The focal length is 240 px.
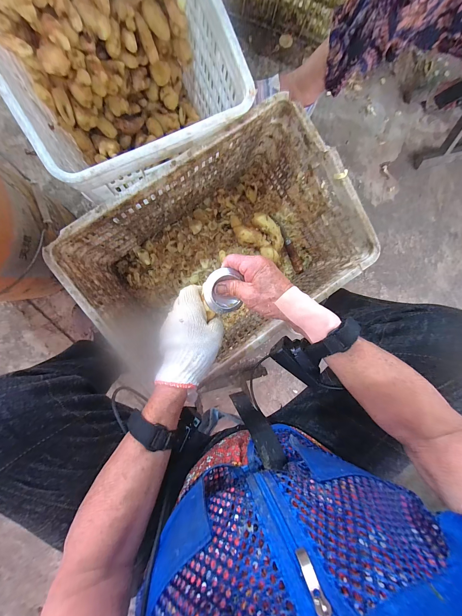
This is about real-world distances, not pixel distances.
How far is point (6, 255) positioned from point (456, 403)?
660 mm

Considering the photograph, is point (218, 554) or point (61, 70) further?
point (61, 70)

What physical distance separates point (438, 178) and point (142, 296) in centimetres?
100.4

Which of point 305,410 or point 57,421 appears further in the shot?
point 305,410

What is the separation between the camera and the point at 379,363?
26.9 centimetres

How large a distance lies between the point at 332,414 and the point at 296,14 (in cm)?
98.4

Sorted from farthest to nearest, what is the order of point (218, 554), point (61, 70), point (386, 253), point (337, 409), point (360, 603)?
point (386, 253), point (61, 70), point (337, 409), point (218, 554), point (360, 603)

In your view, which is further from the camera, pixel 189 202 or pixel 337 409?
pixel 189 202

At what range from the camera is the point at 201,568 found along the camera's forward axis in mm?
191

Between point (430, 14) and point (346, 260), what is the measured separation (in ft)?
1.421

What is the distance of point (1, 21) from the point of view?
0.428 meters

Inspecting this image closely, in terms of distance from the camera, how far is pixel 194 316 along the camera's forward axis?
308 millimetres

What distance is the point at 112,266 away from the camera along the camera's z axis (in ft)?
2.052

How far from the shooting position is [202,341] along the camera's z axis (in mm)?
306

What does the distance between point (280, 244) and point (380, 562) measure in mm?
586

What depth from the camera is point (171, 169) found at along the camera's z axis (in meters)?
0.401

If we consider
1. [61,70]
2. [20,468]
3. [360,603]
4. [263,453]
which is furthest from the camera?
[61,70]

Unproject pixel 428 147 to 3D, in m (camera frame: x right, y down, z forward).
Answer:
(0.638, -0.516, 0.767)

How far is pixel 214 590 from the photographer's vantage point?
173 mm

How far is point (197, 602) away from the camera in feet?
0.555

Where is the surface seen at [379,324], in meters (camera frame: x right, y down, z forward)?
(0.222, 0.025, 0.355)

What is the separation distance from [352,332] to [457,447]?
13.6 centimetres

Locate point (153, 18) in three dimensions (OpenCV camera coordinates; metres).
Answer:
(-0.157, -0.587, 0.483)
